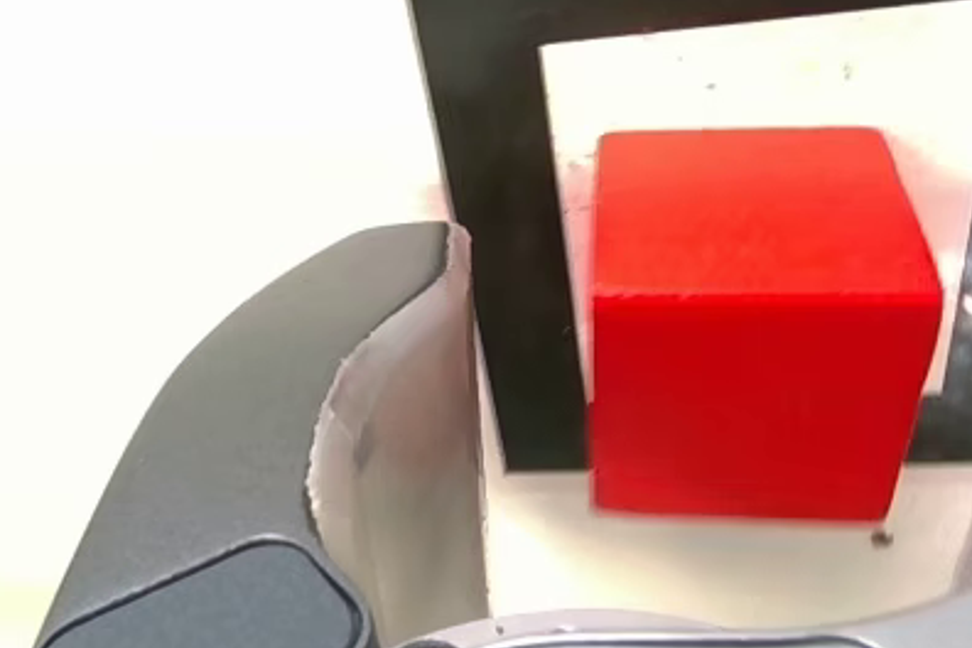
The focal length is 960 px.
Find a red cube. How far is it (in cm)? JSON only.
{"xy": [764, 271], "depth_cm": 11.3}
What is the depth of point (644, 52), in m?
0.14
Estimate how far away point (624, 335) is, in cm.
11.5
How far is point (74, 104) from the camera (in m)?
0.15
